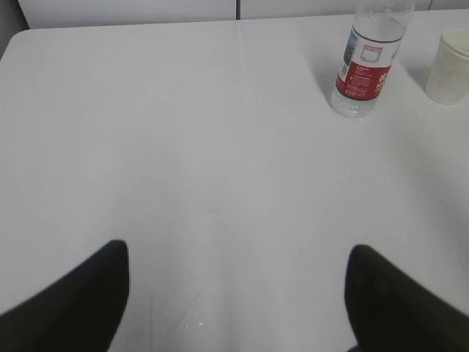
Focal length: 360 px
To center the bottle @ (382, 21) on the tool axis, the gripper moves 14.9 cm right and 7.5 cm up.
